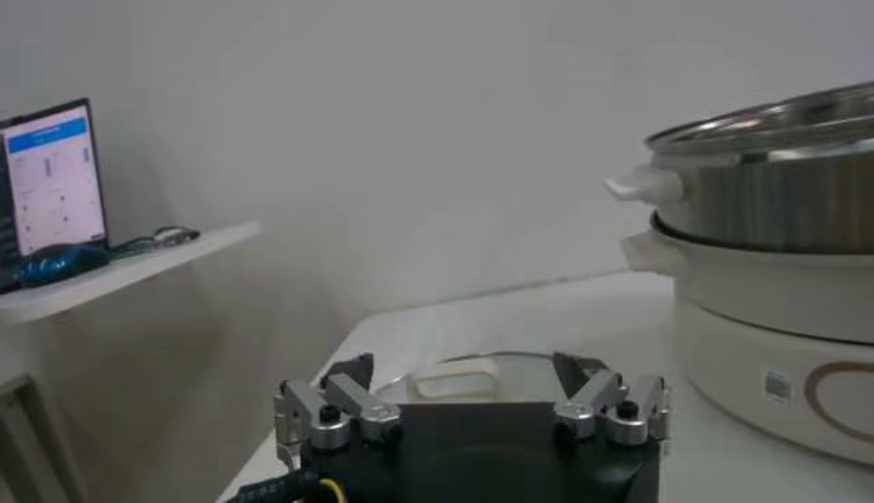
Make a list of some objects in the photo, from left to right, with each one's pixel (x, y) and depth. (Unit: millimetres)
white wall shelf: [22, 306]; 378 mm
laptop: [51, 186]; 727 mm
white electric steamer pot: [762, 220]; 273 mm

